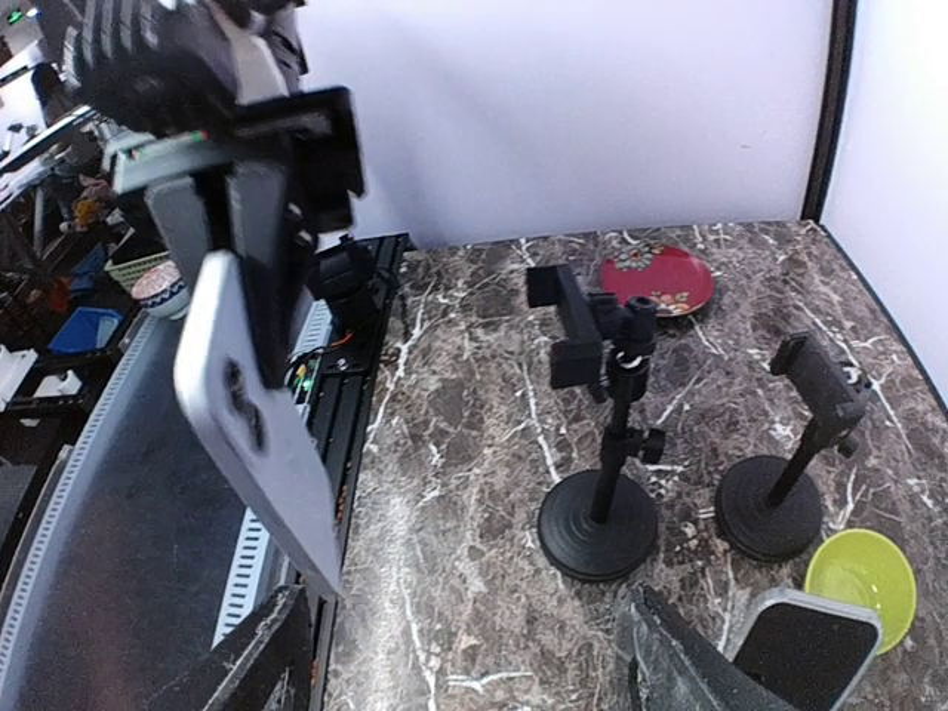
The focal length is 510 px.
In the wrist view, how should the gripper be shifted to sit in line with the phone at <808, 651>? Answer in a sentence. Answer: Shift 16.6 cm to the right and 11.5 cm down.
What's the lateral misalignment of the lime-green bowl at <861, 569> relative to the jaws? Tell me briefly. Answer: Best guess: 35.7 cm to the right.
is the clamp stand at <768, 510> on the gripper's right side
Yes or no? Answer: Yes.
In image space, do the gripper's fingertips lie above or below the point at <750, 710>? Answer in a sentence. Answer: The gripper's fingertips appear above the point at <750, 710> in the frame.
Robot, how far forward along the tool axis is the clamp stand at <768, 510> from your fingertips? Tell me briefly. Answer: Something like 23.5 cm.
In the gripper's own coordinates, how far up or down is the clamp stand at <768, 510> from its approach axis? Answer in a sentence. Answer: The TCP, moving up or down in the tool frame to center on the clamp stand at <768, 510>, needs to go 21.0 cm down.
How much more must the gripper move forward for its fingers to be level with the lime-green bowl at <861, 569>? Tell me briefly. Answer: Approximately 15.3 cm.
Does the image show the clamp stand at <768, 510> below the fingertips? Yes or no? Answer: No.
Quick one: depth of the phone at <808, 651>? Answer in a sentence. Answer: It's roughly 17.5 cm from the lens.
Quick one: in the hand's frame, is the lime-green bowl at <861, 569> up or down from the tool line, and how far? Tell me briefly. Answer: About 22.5 cm down.
